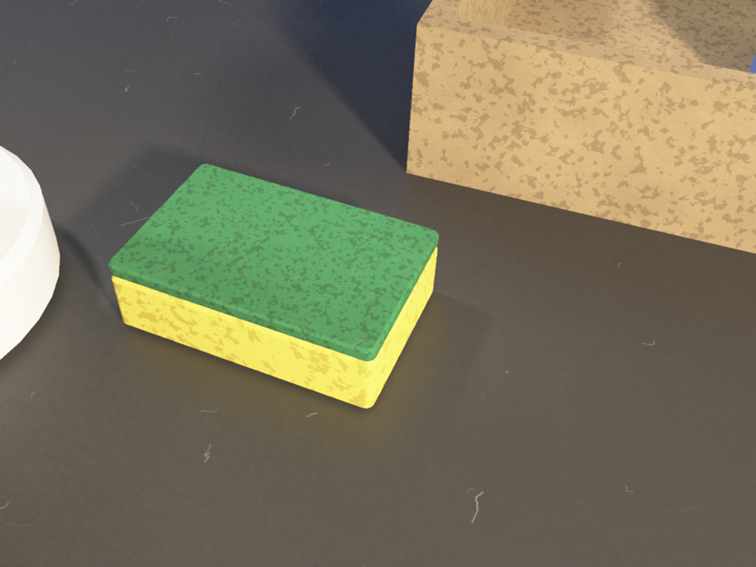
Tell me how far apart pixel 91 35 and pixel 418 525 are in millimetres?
350

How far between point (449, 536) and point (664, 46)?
34.0 centimetres

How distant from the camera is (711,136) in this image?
0.330m

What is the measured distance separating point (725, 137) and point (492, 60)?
0.317ft

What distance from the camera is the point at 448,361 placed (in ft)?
1.017

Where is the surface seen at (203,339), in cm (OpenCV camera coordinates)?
(-6.3, 2.0, 30.2)

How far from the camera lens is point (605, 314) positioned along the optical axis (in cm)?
33.0

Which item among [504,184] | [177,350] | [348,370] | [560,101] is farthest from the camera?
[504,184]

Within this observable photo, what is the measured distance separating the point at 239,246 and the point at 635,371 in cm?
15.3

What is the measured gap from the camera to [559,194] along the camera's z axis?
37.1 centimetres

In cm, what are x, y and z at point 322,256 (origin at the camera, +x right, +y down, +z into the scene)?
(-2.0, -1.0, 30.1)

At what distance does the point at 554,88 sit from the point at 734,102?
0.223ft

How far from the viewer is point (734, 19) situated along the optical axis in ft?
1.662

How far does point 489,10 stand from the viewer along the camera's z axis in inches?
16.97

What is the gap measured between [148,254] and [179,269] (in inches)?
0.57

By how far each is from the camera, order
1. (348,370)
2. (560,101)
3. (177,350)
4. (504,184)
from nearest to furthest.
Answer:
1. (348,370)
2. (177,350)
3. (560,101)
4. (504,184)

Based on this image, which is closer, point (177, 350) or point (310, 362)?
point (310, 362)

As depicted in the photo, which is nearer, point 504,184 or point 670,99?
point 670,99

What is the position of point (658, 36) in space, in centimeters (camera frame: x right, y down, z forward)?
(16.4, -14.5, 48.8)

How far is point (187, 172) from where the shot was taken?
1.266ft

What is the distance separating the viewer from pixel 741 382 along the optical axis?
12.11 inches

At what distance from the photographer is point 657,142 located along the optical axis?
339mm
